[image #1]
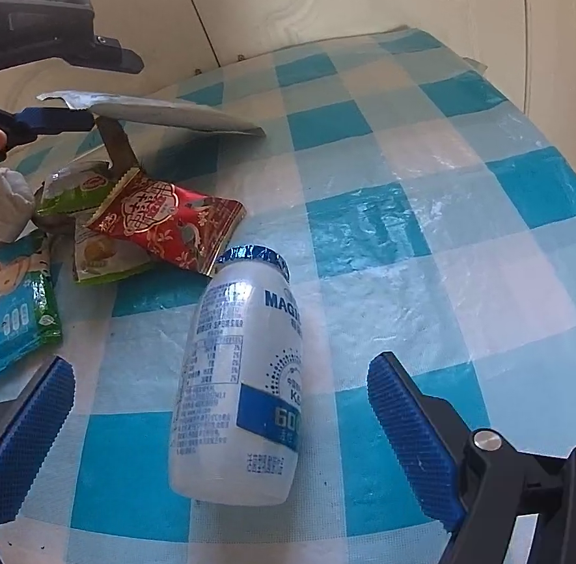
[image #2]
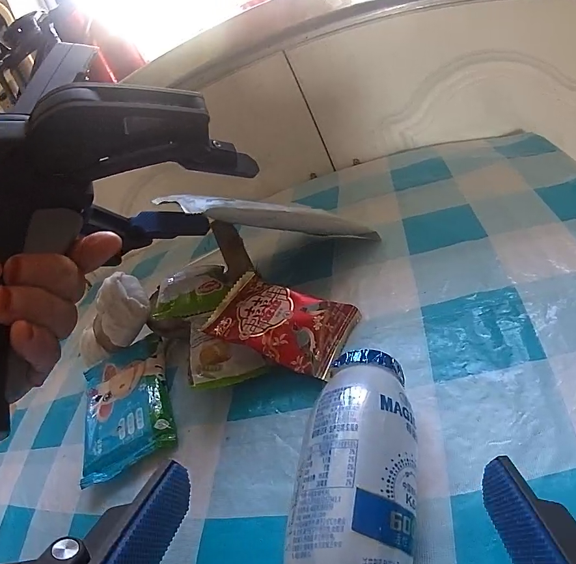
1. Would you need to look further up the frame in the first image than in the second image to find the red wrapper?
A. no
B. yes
B
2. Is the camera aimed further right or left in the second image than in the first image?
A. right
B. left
B
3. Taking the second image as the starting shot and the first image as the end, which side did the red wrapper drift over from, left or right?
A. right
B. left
A
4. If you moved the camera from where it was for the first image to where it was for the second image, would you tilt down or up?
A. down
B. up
B
